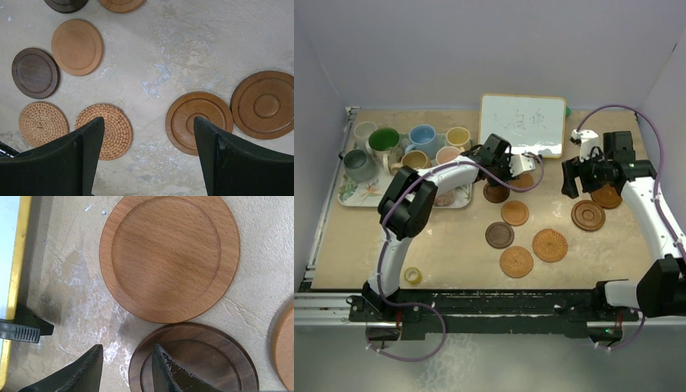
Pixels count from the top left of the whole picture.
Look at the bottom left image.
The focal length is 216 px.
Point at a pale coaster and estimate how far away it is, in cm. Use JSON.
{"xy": [169, 249], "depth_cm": 13.4}
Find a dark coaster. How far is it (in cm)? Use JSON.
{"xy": [197, 366], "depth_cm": 14.6}
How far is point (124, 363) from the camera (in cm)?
17.0
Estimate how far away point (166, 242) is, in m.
0.134
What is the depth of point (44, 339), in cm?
18.8
